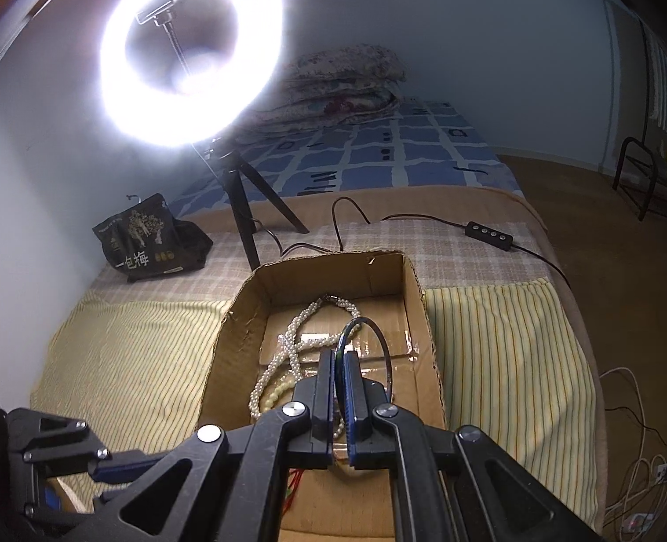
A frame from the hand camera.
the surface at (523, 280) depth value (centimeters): 26.7
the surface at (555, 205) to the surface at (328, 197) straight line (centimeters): 108.7
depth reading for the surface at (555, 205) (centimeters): 88.2
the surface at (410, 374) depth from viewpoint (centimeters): 22.3
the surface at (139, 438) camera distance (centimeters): 21.4
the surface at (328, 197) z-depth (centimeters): 49.1
